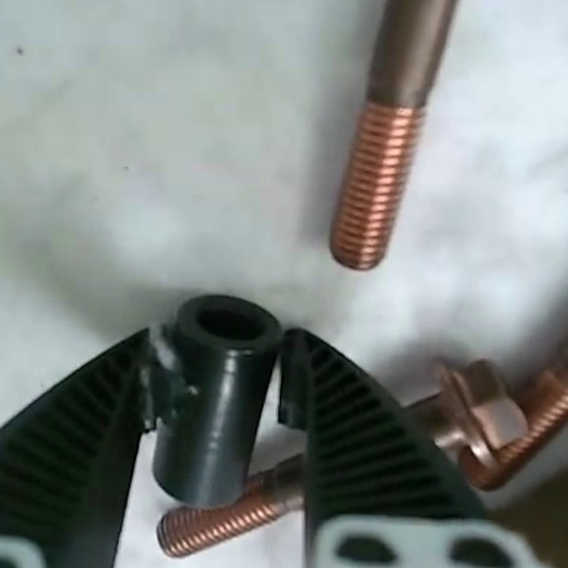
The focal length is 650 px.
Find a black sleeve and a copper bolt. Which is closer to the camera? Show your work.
Black sleeve: pixel (213, 406), depth ≈ 11.2 cm
Copper bolt: pixel (409, 67), depth ≈ 9.2 cm
Depths: 9.2 < 11.2
Closer: copper bolt
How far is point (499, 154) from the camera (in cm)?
10.0
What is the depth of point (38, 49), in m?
0.099
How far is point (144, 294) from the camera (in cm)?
11.3
